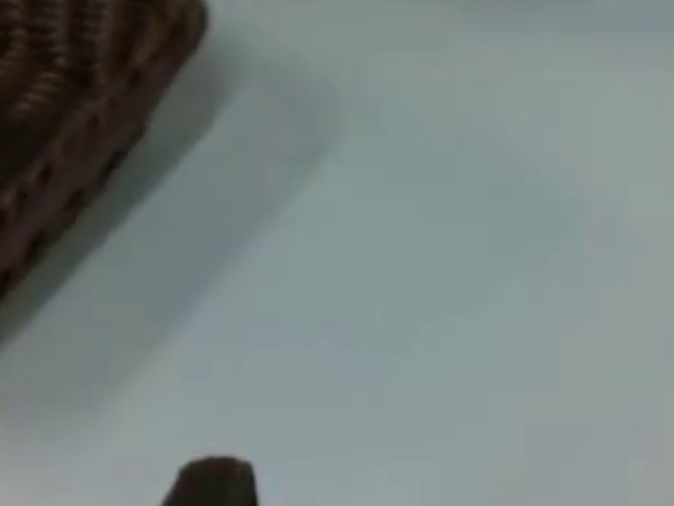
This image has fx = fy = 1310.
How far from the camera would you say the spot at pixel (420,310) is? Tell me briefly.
Close to 18.5 inches.
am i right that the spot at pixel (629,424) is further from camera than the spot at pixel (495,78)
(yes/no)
no
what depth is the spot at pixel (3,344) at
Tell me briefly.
The camera is 18.3 inches from the spot at pixel (3,344).
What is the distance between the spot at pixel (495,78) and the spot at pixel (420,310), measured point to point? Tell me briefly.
Roughly 4.8 inches in a straight line.
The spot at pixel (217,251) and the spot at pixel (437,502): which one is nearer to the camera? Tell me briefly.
The spot at pixel (437,502) is closer.
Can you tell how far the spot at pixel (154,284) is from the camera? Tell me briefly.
Looks like 18.9 inches.
